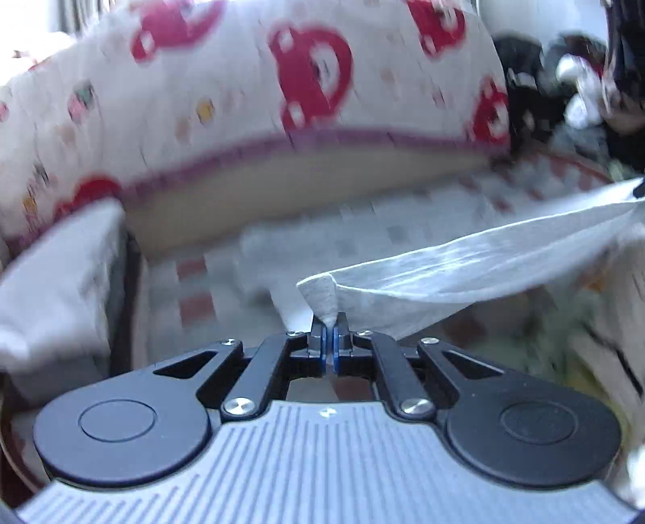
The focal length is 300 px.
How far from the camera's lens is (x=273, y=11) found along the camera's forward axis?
16.78 inches

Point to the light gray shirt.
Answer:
[464,266]

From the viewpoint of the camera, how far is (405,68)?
60.2 cm

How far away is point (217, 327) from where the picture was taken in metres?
0.479

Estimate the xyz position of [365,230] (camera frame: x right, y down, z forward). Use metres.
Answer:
(0.087, -0.082, 0.688)

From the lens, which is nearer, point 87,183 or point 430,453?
point 430,453

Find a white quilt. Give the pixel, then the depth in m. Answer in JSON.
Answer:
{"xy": [242, 73], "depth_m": 0.464}

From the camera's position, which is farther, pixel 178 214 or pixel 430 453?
pixel 178 214

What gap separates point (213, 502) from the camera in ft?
0.119

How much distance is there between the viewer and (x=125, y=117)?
38.8 cm

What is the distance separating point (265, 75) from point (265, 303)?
0.434 meters

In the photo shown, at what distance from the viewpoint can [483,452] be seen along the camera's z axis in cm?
4.6

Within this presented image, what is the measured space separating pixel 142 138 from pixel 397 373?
55.7 centimetres

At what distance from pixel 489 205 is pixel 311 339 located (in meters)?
0.850

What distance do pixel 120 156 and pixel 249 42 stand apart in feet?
1.050

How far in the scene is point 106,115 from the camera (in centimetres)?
36.4

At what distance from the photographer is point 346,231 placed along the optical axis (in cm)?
68.6

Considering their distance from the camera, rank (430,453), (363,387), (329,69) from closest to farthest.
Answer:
(430,453) < (363,387) < (329,69)

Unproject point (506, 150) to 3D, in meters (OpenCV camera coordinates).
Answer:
(0.653, -0.424, 0.903)
